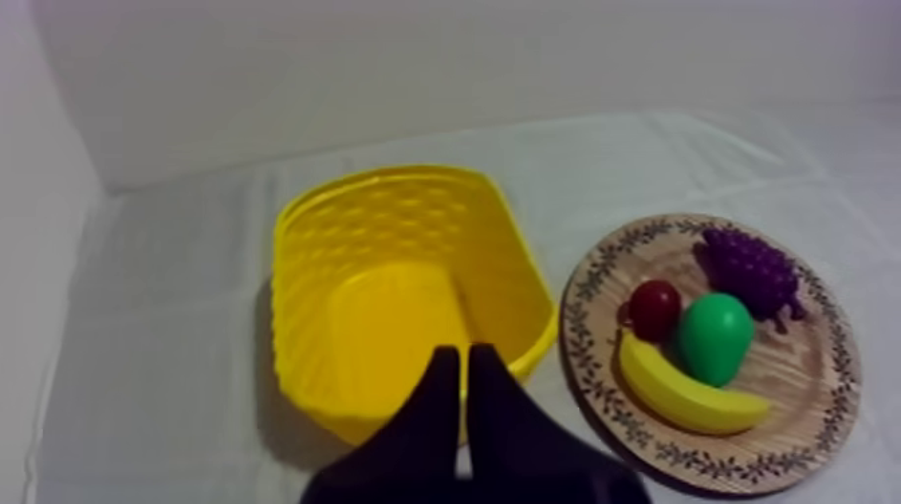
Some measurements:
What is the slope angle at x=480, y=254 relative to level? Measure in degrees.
~77°

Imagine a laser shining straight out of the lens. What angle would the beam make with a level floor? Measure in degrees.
~46°

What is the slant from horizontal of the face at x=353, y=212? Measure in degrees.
~85°

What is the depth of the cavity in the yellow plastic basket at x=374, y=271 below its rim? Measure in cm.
~10.7 centimetres

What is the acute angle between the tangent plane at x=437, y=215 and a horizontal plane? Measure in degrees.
~82°

